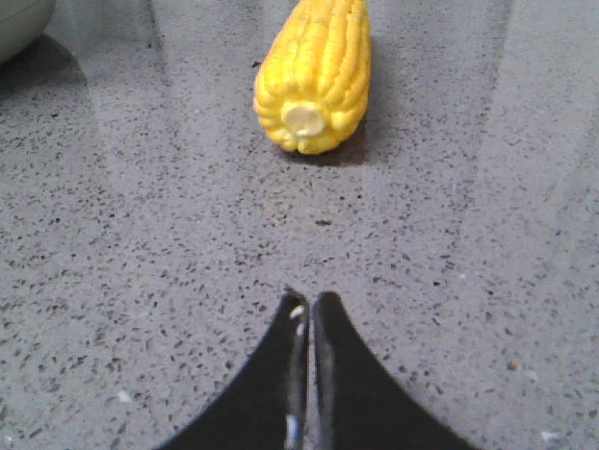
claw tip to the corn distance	13cm
